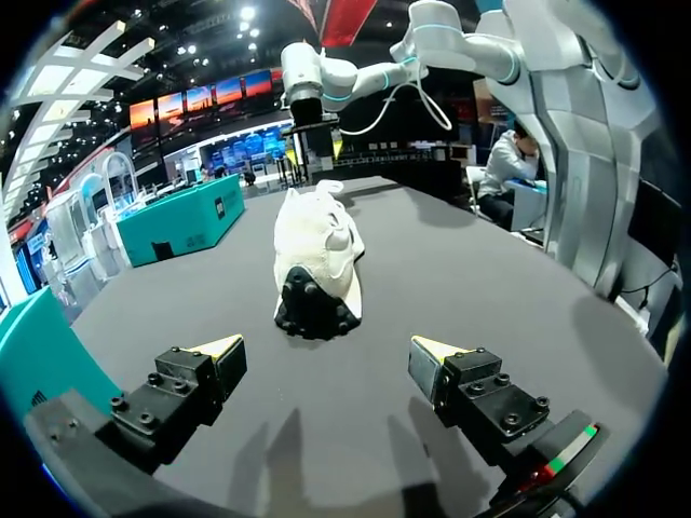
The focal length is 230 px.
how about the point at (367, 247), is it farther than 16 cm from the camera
Yes.
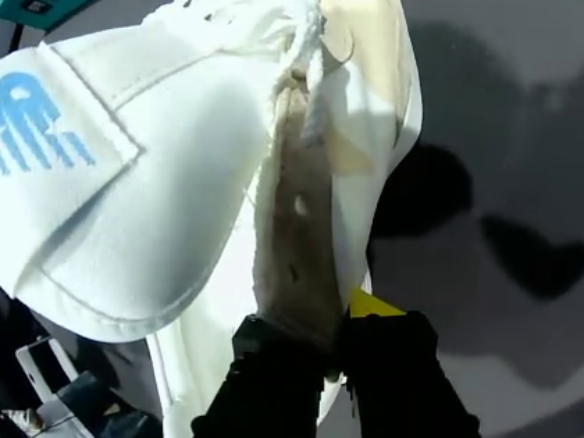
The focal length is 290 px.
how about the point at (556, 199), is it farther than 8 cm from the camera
Yes.
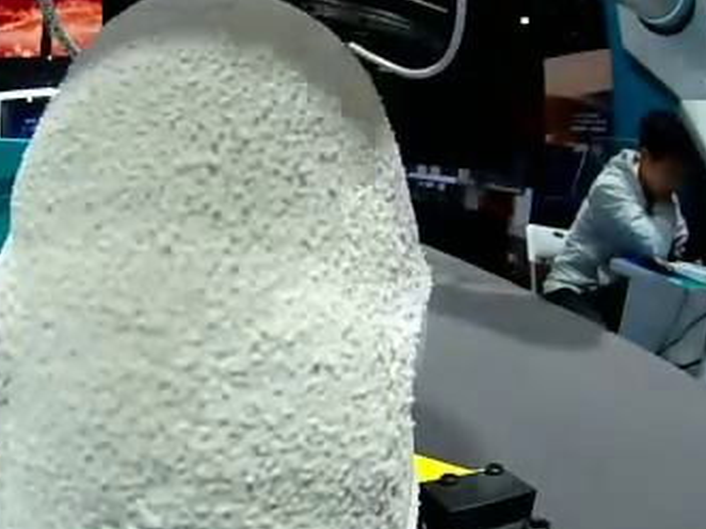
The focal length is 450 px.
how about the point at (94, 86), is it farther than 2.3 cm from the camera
Yes.
